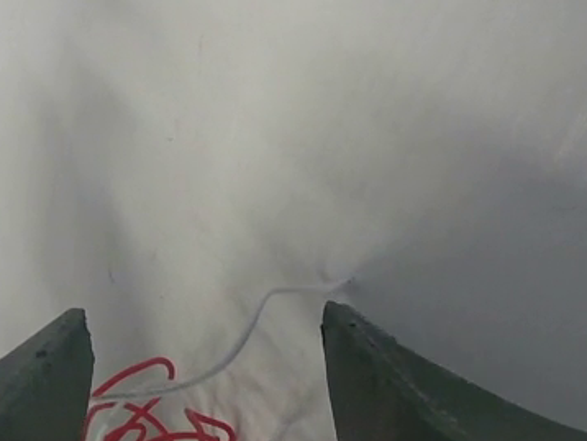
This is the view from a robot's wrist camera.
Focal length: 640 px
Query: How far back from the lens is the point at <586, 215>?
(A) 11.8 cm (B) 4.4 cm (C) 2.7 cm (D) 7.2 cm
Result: (A) 11.8 cm
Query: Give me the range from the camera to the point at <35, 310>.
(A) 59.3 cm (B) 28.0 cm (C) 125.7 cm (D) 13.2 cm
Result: (B) 28.0 cm
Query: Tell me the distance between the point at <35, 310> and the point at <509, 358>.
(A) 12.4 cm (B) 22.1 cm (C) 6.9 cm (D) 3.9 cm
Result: (B) 22.1 cm
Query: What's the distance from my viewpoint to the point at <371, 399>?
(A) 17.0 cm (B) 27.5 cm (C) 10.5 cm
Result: (C) 10.5 cm
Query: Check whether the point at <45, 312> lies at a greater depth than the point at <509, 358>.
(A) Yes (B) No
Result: (A) Yes
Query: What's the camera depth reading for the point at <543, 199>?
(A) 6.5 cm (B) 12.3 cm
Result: (B) 12.3 cm
